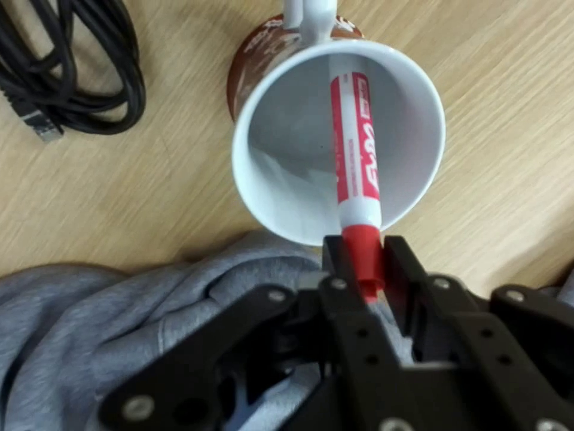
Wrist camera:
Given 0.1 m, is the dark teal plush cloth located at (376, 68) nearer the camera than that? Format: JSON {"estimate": null}
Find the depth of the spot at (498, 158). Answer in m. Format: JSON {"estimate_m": 0.308}
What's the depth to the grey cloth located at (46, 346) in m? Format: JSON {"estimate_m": 0.268}
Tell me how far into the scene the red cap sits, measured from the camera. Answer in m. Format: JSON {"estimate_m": 0.165}
